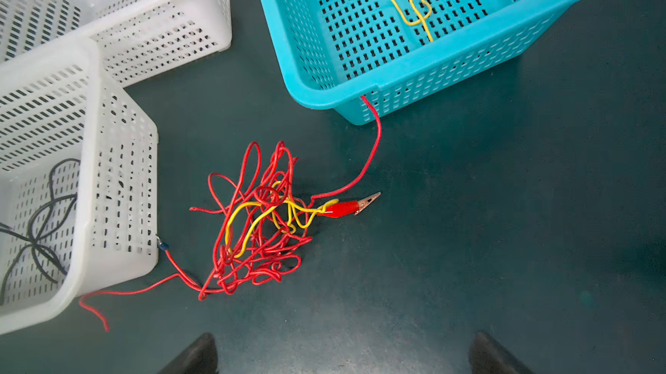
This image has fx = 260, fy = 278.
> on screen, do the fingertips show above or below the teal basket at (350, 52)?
below
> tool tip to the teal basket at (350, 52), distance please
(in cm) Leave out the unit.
30.7
